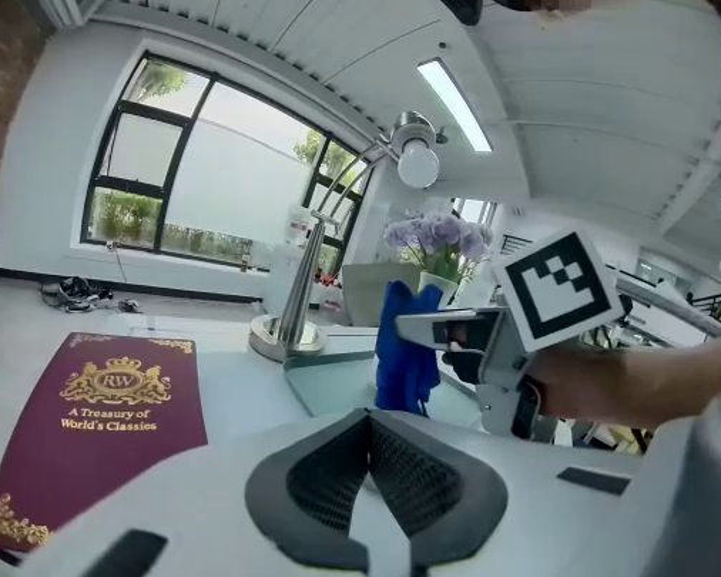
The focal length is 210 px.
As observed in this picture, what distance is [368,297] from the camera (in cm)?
273.2

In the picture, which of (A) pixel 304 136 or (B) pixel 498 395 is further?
(A) pixel 304 136

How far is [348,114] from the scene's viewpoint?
2466mm

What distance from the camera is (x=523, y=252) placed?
0.357ft

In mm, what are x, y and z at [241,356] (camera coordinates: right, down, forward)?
(-188, 105, 304)

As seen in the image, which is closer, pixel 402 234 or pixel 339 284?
pixel 402 234

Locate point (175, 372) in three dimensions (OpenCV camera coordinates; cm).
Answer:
(-18.6, 8.0, 16.8)

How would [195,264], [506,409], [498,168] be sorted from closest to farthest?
[506,409] < [195,264] < [498,168]

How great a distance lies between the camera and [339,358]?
0.386 meters

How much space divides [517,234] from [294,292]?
29.197 feet

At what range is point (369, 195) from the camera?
3.395m

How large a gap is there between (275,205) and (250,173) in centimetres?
54.0

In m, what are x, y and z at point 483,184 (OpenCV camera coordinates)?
(2.001, -1.746, 3.087)

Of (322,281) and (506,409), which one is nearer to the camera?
(506,409)

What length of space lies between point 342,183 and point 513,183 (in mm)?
2659

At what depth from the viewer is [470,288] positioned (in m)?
3.603

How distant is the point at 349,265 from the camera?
8.617 feet

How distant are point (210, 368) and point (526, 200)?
12.641ft

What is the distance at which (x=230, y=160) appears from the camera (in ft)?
7.245

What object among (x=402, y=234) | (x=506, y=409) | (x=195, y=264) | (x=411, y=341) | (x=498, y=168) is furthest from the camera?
(x=498, y=168)

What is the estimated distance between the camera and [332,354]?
1.325ft

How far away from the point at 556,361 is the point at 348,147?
12.073 feet

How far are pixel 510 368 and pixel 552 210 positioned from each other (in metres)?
3.670
